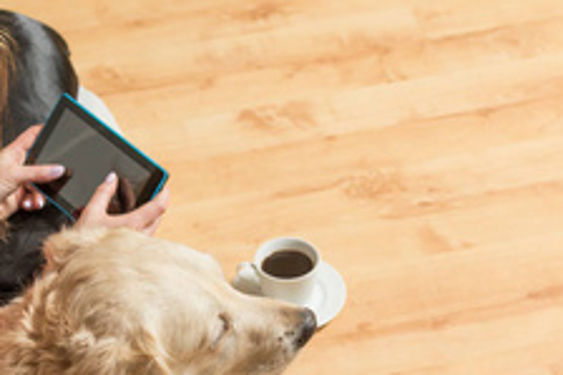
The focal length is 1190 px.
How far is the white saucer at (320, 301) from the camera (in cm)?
309.0
